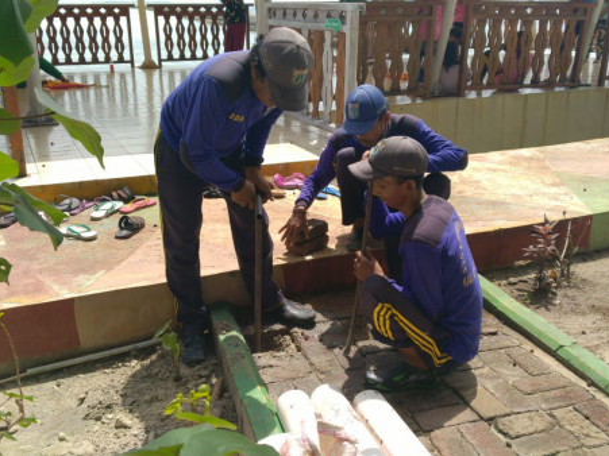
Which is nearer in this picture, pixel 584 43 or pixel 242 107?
pixel 242 107

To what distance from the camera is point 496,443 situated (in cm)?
267

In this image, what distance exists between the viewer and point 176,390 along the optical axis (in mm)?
3291

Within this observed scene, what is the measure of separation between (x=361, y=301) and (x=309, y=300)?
1.01m

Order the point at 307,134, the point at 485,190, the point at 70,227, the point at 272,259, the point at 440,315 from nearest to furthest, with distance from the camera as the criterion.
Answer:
the point at 440,315 → the point at 272,259 → the point at 70,227 → the point at 485,190 → the point at 307,134

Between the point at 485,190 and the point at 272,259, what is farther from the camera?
the point at 485,190

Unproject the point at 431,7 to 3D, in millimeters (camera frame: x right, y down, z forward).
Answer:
(1663, -2895, 8111)

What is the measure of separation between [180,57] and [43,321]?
1179cm

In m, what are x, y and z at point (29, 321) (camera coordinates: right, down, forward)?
(-1.52, 0.52, 3.39)

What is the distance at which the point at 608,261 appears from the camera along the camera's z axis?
473cm

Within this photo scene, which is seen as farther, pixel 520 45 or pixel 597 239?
pixel 520 45

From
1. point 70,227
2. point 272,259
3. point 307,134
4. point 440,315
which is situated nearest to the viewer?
point 440,315

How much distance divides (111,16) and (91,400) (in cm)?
1189

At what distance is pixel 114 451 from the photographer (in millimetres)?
2849

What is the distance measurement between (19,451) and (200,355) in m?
1.02

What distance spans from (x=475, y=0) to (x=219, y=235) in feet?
19.2

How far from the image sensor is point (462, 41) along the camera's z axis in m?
8.67

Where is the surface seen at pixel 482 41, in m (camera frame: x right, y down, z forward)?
(2.52, -2.64, 8.76)

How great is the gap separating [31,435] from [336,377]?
5.02 ft

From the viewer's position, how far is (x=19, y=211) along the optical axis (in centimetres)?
98

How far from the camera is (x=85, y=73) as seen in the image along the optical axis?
1303cm

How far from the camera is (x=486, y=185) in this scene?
18.2 ft

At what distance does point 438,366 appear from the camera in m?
2.99
